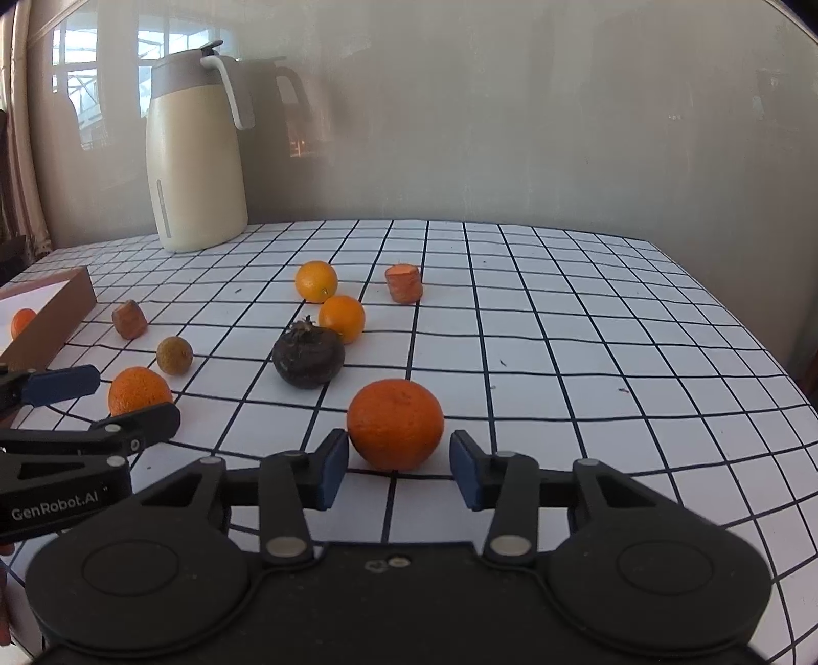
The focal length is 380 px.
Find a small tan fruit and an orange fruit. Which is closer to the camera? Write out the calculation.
Small tan fruit: pixel (174, 354), depth ~ 21.6 cm
Orange fruit: pixel (393, 416), depth ~ 13.8 cm
Depths: 13.8 < 21.6
Closer to the camera: orange fruit
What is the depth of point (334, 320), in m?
0.241
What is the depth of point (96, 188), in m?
0.525
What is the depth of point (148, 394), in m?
0.169
